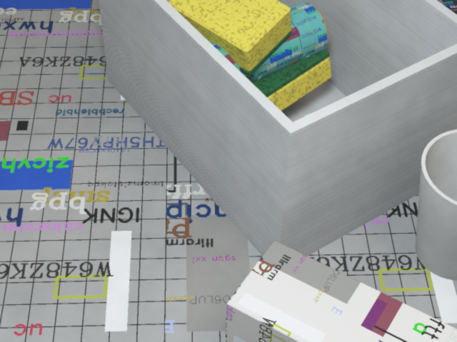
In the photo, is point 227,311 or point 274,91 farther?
point 274,91

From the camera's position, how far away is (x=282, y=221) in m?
0.70

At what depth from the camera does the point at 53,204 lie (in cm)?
79.7

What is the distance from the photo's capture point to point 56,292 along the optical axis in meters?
0.73

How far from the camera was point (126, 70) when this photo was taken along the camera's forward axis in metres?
0.86

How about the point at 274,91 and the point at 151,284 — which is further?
the point at 274,91

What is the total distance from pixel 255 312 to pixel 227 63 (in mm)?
193

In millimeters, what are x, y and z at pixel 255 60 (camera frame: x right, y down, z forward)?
(24, -98, 765)

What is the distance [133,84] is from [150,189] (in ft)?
0.37

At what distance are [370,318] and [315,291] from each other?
4.6 centimetres

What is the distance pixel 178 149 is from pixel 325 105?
0.549ft

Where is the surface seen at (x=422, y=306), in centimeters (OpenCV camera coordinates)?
(16.2, 11.3, 72.8)

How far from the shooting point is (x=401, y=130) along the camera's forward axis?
28.17 inches

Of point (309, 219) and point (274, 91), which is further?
point (274, 91)

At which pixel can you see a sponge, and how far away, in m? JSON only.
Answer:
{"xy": [240, 27], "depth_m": 0.758}

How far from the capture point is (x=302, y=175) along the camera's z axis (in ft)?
2.20

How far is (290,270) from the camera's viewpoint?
26.20 inches

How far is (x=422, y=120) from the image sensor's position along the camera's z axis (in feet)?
2.38
